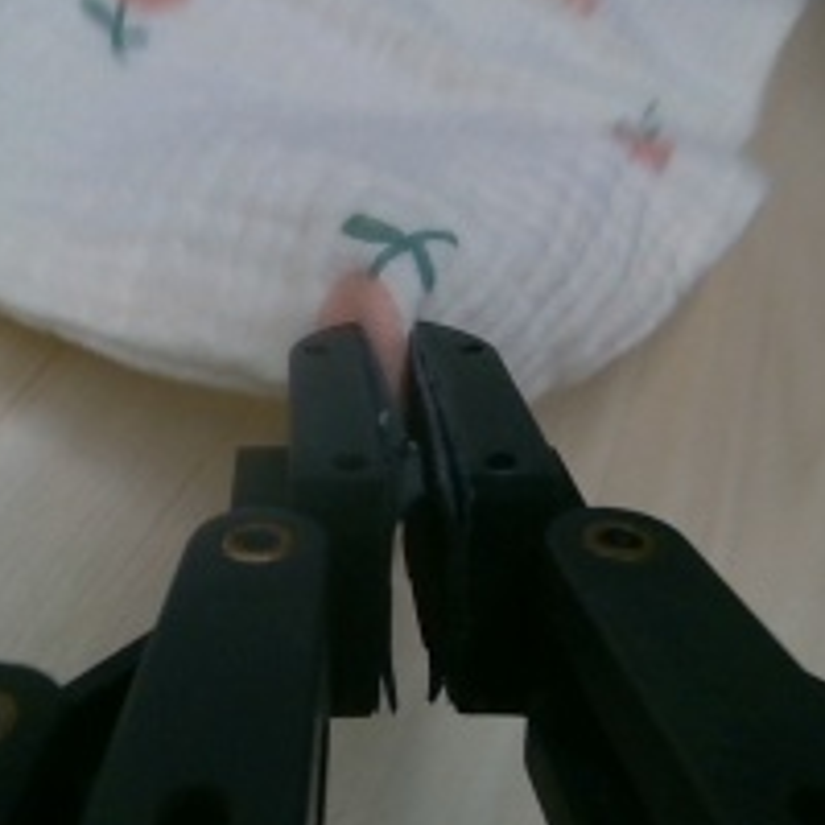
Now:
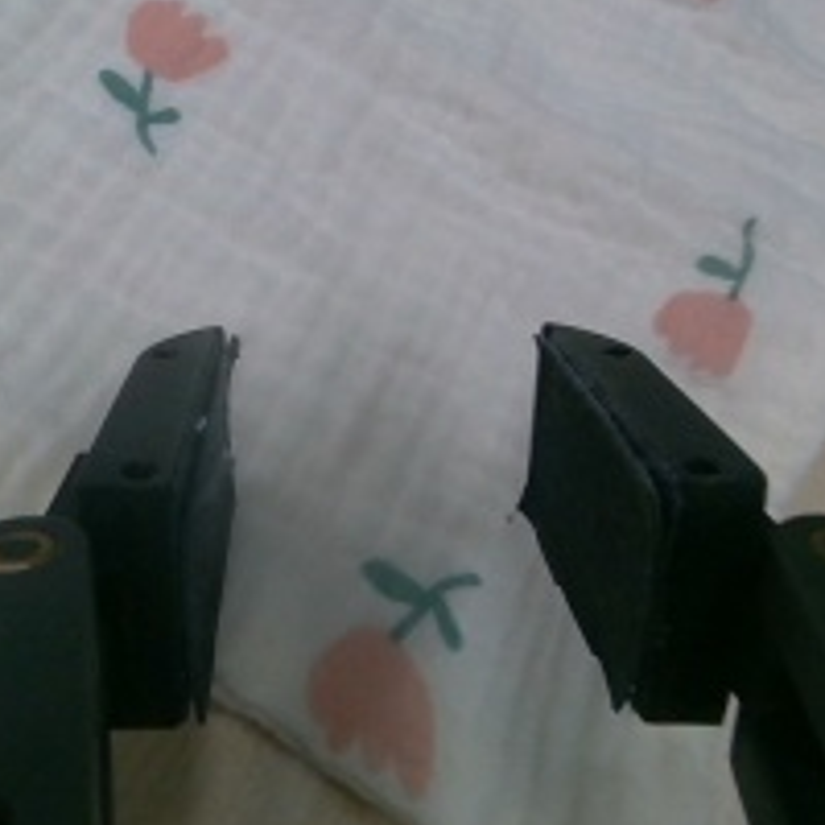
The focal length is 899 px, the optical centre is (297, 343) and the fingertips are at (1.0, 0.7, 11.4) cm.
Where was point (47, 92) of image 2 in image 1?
[34, 1]
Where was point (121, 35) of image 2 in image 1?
out of view
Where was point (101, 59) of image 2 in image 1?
out of view
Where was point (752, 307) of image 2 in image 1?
[615, 237]
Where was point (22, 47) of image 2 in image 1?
out of view
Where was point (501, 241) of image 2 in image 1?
[420, 163]
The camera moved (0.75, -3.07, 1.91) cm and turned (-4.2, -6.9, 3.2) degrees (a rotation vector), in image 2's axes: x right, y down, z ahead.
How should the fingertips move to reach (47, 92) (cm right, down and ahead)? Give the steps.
Match in image 1: (34, 1)
Lens distortion: small
Without the rotation = (34, 1) rotated by (4.2, 6.9, -3.2) degrees = (122, -53)
Shift in y = -53 − 92 = -145 px
Pixels from centre = -53 − 343 = -396 px
Depth = (focal length × move down − pixels from centre × move ahead) / shift = (899 × (-3.07) − (-396) × 1.91) / (-145) = (-2759.93 − (-756.36)) / (-145) = -2003.57 / (-145) = 13.8 cm
Right of the camera = (x − centre x) × depth / focal length = (47 − 297) × 13.8 / 899 = -3.8 cm
Down from the camera = (y − centre y) × depth / focal length = (92 − 343) × 13.8 / 899 = -3.9 cm
Offset = (right, down, depth) − fingertips = (-3.8, -3.9, 13.8) − (1.0, 0.7, 11.4) = (-4.8, -4.6, 2.4) cm
Between the fingers? no
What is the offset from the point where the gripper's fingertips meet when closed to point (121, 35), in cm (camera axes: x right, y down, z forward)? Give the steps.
Match in image 1: out of view, so can't triangulate
Depth by eye ≈ 14.4 cm
Right of the camera = (x − centre x) × depth / focal length = (121 − 297) × 14.4 / 899 = -2.8 cm
Down from the camera = (y − centre y) × depth / focal length = (35 − 343) × 14.4 / 899 = -4.9 cm
Offset = (right, down, depth) − fingertips = (-2.8, -4.9, 14.4) − (1.0, 0.7, 11.4) = (-3.8, -5.6, 3.0) cm
Between the fingers? no
